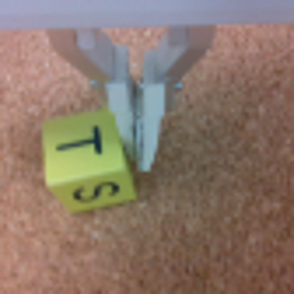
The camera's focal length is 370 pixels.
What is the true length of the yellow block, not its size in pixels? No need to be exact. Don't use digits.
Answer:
Five centimetres.
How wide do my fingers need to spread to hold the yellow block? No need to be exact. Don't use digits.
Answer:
Three centimetres.
